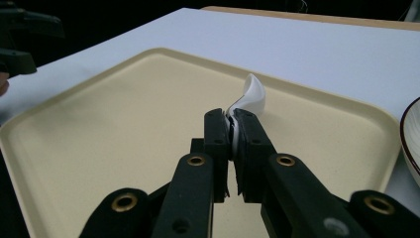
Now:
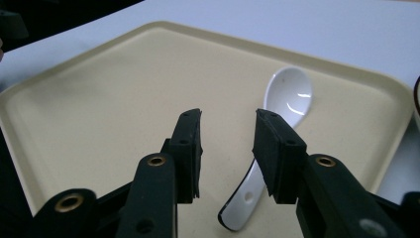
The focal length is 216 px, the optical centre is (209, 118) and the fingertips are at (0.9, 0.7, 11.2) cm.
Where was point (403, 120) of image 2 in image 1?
[393, 152]
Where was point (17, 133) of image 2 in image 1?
[20, 164]
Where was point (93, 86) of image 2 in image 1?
[95, 114]
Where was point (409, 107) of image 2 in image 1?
[398, 139]
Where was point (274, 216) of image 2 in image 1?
out of view
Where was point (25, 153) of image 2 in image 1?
[28, 186]
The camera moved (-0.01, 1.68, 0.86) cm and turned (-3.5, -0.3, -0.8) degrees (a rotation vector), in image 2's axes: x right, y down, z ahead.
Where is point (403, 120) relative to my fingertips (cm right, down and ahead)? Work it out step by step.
Match in image 1: (393, 152)
Lens distortion: small
With the camera's turn undone = (393, 152) rotated by (3.5, 0.3, 0.8) degrees = (393, 141)
Disparity in y = 141 − 120 = 21 px
Pixels from centre = 141 − 118 = 23 px
Depth = (focal length × move down − pixels from centre × move ahead) / disparity = (216 × 1.68 − 23 × 0.86) / 21 = (362.88 − 19.78) / 21 = 343.1 / 21 = 16.3 cm
Right of the camera ≈ 14.8 cm
Down from the camera ≈ 0.1 cm
Offset = (right, down, depth) − fingertips = (14.8, 0.1, 16.3) − (0.9, 0.7, 11.2) = (13.9, -0.6, 5.1) cm
If I closed now, would that point be between the fingertips? no
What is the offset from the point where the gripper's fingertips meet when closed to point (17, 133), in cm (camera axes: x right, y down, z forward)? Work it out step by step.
Match in image 1: (20, 164)
Lens distortion: small
With the camera's turn undone = (20, 164) rotated by (3.5, 0.3, 0.8) degrees = (23, 148)
Disparity in y = 148 − 133 = 15 px
Pixels from centre = 148 − 118 = 30 px
Depth = (focal length × move down − pixels from centre × move ahead) / disparity = (216 × 1.68 − 30 × 0.86) / 15 = (362.88 − 25.8) / 15 = 337.08 / 15 = 22.5 cm
Right of the camera ≈ -20.2 cm
Down from the camera ≈ 1.5 cm
Offset = (right, down, depth) − fingertips = (-20.2, 1.5, 22.5) − (0.9, 0.7, 11.2) = (-21.1, 0.8, 11.3) cm
If I closed now, would that point be between the fingertips? no
